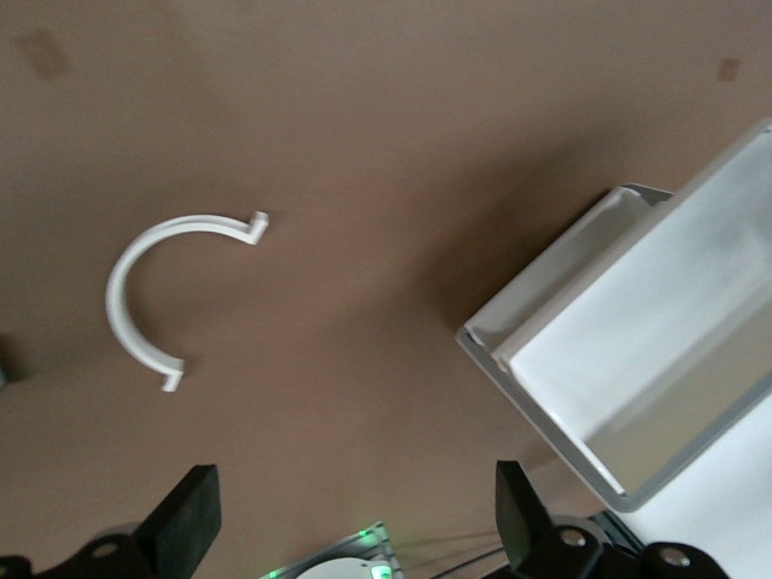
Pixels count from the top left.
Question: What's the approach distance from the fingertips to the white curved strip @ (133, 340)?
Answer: 26.7 cm

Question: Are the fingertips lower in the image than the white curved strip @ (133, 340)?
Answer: Yes

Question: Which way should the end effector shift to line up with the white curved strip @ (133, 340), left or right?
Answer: Left

